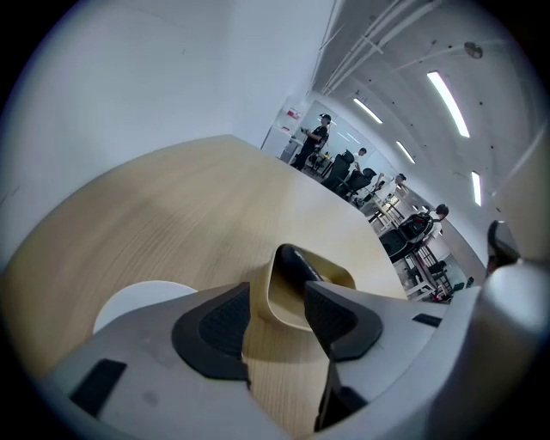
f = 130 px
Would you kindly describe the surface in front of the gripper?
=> It is a light wood-grain tabletop.
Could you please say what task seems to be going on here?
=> Picking up or placing a dark object at a container
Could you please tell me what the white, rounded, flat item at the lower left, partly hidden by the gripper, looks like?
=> It looks like a white plate or disc.
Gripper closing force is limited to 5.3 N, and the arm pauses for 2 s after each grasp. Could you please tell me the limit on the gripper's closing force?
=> 5.3 N
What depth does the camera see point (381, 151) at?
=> 3742 millimeters
